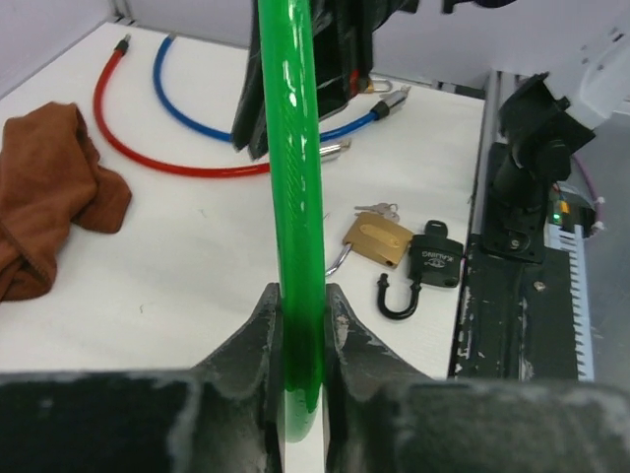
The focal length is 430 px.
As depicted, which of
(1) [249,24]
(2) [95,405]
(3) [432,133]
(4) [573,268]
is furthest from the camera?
(1) [249,24]

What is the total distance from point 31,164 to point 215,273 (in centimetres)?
25.8

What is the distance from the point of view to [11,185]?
477 millimetres

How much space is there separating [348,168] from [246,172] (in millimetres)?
135

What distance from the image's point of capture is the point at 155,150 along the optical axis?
57.8cm

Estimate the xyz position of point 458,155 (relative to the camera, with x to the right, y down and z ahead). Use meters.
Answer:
(0.199, -0.113, 0.594)

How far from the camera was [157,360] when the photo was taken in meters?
0.399

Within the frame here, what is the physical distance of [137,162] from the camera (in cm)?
56.2

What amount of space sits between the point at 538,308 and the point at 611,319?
0.249 ft

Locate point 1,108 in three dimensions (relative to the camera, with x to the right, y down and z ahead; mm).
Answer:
(-468, -190, 625)

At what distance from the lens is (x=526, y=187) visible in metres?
0.489

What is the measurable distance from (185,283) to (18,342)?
16.4 cm

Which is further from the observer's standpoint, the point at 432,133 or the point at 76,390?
the point at 432,133

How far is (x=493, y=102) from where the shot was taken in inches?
26.42

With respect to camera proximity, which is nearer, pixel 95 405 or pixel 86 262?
pixel 95 405

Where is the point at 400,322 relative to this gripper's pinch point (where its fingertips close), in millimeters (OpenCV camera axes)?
(89, 68, 283)

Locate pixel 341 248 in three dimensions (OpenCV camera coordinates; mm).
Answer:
(29, 14, 487)

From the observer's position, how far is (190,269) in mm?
462

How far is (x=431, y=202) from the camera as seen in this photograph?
0.537 metres

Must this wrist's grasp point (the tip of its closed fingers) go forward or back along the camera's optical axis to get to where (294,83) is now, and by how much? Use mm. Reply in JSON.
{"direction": "back", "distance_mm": 50}

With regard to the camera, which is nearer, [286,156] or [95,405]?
[95,405]

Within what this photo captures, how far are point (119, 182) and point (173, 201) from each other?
0.068m

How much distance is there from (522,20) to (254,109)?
592mm

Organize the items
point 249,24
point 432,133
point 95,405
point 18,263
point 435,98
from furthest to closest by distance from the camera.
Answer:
point 249,24
point 435,98
point 432,133
point 18,263
point 95,405

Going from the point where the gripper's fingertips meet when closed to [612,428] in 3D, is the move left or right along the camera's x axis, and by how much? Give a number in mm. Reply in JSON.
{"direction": "right", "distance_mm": 26}

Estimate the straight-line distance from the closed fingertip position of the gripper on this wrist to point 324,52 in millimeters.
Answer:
185

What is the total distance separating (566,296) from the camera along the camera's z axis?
1.493 ft
